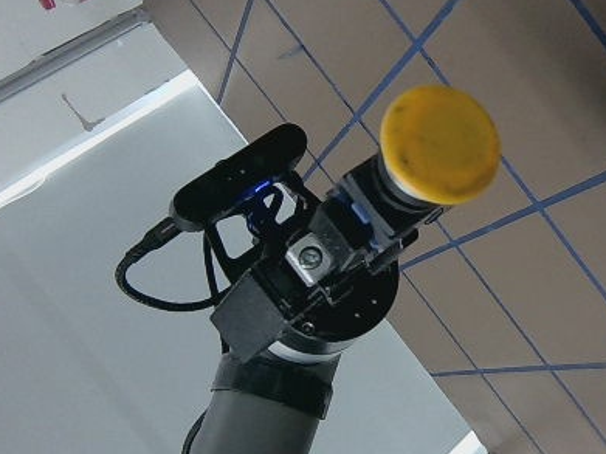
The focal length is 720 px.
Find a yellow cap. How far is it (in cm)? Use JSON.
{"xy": [439, 137], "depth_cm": 22.6}
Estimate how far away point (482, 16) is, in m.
0.734
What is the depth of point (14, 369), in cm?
215.8
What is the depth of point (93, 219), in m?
2.324
